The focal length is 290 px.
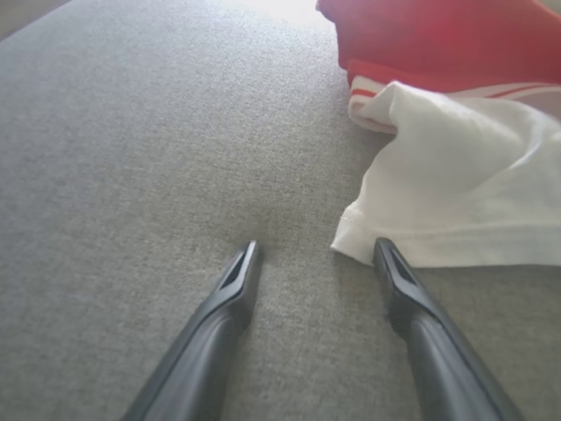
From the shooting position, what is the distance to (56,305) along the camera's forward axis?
0.097m

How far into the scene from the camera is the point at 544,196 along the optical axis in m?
0.083

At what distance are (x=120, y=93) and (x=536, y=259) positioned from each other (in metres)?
0.193

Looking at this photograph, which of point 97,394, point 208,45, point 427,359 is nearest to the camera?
point 427,359

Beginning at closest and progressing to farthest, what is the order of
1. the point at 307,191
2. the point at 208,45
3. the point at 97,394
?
the point at 97,394
the point at 307,191
the point at 208,45

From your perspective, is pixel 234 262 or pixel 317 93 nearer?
pixel 234 262

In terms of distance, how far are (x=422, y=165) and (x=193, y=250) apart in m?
0.085

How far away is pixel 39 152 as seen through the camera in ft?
0.431

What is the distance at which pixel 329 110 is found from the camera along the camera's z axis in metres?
0.139

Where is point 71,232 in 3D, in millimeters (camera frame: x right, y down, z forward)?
(-75, 8, 110)

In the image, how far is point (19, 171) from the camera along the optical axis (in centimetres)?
12.7

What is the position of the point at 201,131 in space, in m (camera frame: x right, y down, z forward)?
(-0.035, -0.036, 0.132)

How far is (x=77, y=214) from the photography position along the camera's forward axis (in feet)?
0.373

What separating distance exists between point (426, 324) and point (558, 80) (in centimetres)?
11.8

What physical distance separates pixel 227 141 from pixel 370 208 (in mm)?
70

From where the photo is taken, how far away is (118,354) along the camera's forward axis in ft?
0.292

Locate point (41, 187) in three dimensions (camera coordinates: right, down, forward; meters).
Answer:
(-0.095, -0.009, 0.121)

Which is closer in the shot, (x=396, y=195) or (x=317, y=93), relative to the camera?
(x=396, y=195)

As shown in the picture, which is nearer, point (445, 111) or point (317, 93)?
point (445, 111)

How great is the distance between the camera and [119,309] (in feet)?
0.313

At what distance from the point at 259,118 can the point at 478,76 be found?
100mm

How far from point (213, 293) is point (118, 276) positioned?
39 millimetres

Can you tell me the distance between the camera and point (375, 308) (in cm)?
9.1
